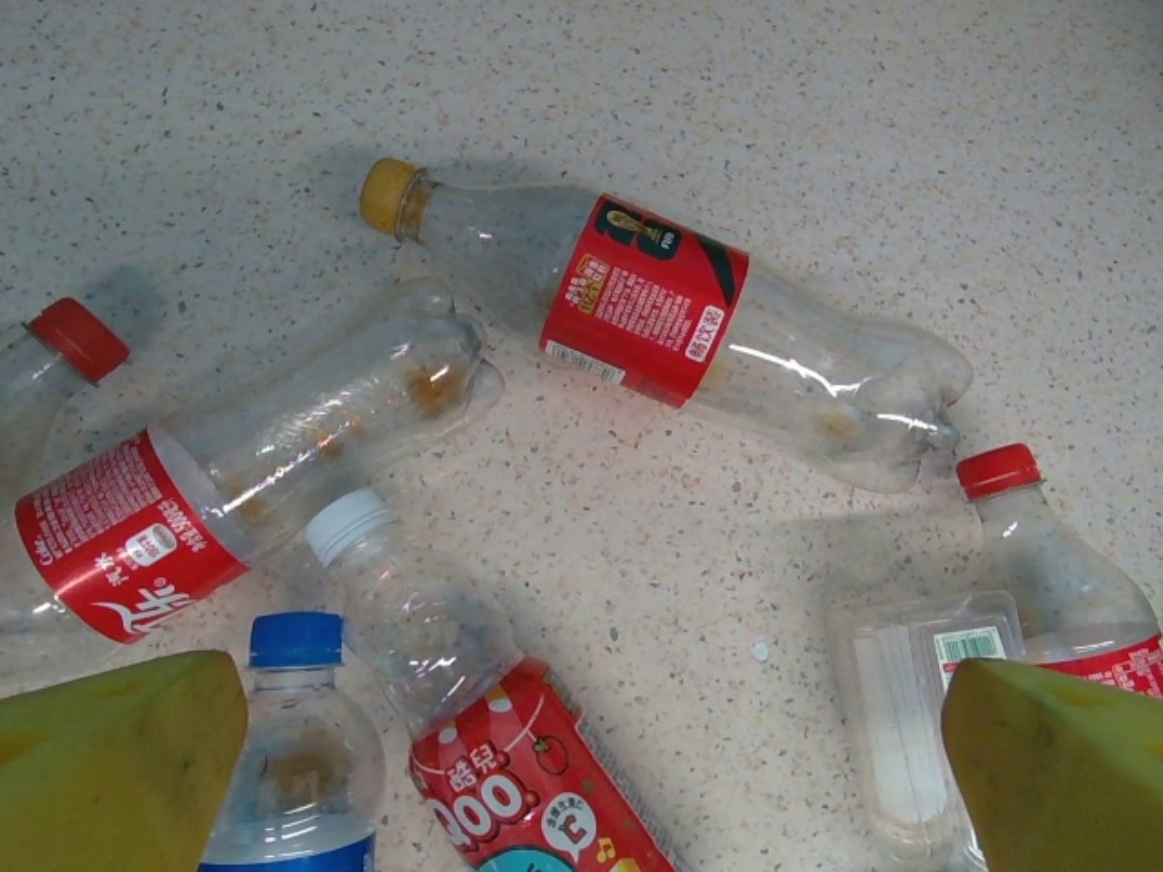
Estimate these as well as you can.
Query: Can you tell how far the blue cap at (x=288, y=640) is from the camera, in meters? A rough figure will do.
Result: The depth is 0.24 meters.
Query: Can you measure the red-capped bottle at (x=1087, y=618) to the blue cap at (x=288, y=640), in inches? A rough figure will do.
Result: approx 12 inches
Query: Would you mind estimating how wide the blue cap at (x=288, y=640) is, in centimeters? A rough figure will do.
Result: That'd be about 2 centimeters.
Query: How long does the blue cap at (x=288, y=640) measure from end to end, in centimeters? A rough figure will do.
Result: Roughly 3 centimeters.
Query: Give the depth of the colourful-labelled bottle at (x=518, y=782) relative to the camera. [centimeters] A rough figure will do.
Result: Around 22 centimeters.
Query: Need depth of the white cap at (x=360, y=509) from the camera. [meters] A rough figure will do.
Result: Maybe 0.25 meters.
